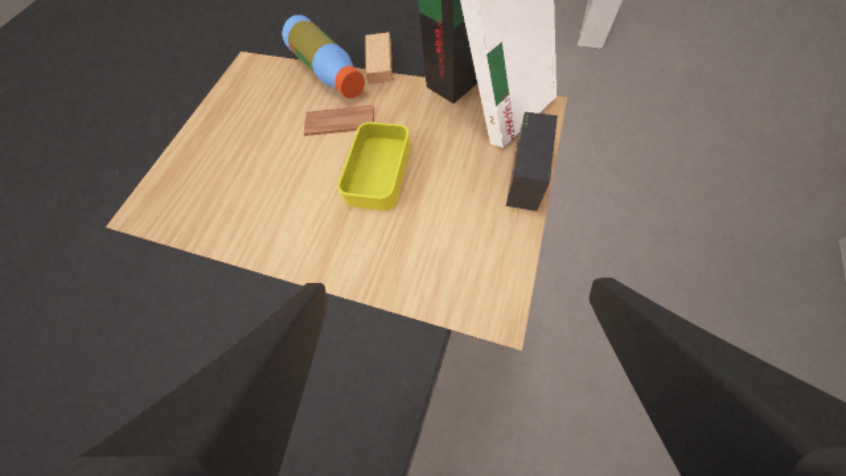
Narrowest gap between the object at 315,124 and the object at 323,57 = 1 cm
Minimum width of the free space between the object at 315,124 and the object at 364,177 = 1 cm
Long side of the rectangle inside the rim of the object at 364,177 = 8 cm
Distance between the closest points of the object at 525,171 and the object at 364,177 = 10 cm
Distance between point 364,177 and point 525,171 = 16 cm
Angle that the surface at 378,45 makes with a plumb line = 90 degrees
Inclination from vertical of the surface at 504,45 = 19 degrees
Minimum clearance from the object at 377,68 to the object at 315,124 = 4 cm
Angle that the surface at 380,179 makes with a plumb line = 90 degrees
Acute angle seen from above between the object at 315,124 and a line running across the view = 3 degrees
